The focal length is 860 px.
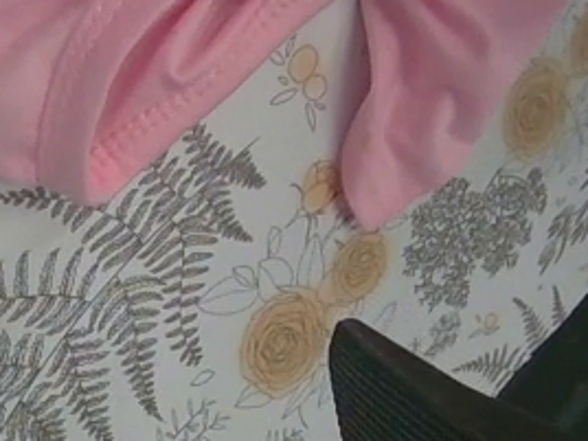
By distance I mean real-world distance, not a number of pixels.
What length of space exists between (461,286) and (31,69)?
22.4 centimetres

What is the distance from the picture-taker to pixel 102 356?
0.26 metres

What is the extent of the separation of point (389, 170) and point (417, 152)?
11 millimetres

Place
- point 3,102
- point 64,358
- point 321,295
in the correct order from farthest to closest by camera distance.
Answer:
point 321,295 > point 64,358 > point 3,102

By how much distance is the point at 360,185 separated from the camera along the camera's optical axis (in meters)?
0.31

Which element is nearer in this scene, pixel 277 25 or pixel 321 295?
pixel 277 25

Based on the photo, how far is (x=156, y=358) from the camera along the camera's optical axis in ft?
0.91

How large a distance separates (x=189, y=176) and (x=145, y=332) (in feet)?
0.17

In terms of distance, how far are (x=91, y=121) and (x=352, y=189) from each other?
0.12m

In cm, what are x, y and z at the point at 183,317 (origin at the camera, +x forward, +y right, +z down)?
(28.1, -3.7, 3.2)

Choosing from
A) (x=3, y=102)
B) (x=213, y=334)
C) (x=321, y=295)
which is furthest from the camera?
(x=321, y=295)

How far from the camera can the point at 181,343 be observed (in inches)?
11.14

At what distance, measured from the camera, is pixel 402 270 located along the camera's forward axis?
0.35 metres

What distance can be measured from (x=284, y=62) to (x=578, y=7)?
15.4 centimetres

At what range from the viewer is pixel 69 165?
210 mm

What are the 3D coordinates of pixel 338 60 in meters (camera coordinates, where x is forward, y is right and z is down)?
(0.298, 0.014, -0.054)

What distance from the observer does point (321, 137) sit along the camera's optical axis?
0.30 metres

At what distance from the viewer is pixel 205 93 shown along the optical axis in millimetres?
220

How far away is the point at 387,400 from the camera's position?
0.12m

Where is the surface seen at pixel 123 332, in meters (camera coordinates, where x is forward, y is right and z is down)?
(0.267, -0.054, 0.035)

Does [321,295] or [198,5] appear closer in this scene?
[198,5]

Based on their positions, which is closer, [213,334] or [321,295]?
[213,334]
